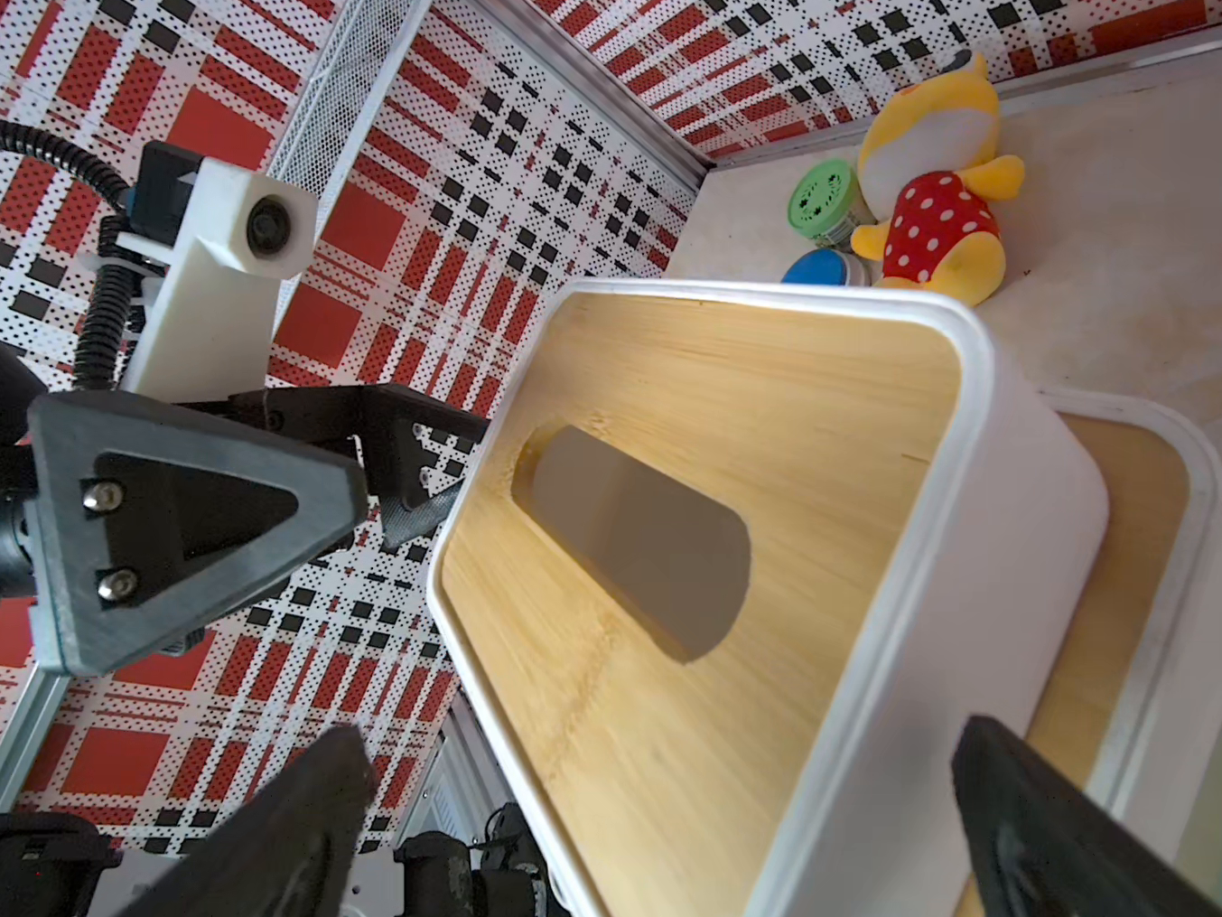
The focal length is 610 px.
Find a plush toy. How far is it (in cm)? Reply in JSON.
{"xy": [933, 173], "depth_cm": 44.4}
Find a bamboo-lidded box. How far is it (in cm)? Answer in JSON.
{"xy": [777, 527], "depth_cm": 11.5}
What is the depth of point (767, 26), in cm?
60.1
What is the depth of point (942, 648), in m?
0.095
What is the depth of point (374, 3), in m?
0.615
